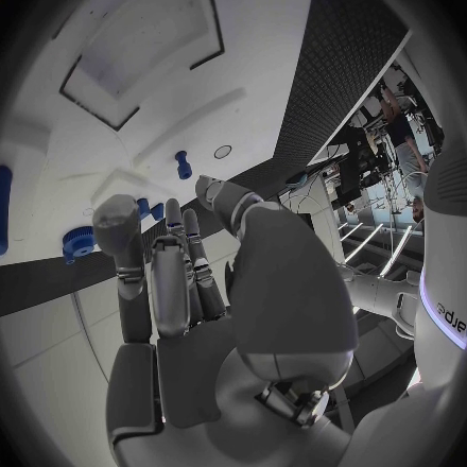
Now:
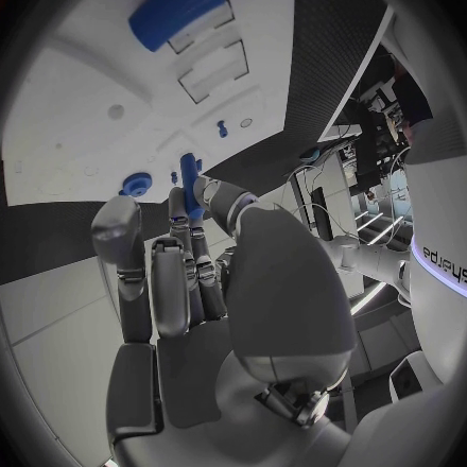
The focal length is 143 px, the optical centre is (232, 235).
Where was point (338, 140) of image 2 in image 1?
[326, 162]
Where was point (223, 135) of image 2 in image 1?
[184, 175]
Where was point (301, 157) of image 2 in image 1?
[288, 182]
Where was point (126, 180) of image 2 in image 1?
[67, 237]
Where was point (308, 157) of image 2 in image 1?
[295, 182]
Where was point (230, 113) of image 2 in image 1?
[198, 139]
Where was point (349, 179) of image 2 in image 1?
[330, 195]
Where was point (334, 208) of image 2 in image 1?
[318, 228]
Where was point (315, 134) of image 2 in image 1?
[306, 159]
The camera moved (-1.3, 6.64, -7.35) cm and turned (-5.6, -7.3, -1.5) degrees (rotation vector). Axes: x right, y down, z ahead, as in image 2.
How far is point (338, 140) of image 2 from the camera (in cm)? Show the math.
In image 1: (326, 162)
Lens distortion: too large to triangulate
Depth by eye ≈ 52.5 cm
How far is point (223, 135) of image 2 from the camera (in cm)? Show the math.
In image 1: (184, 175)
Lens distortion: too large to triangulate
Depth by eye ≈ 20.9 cm
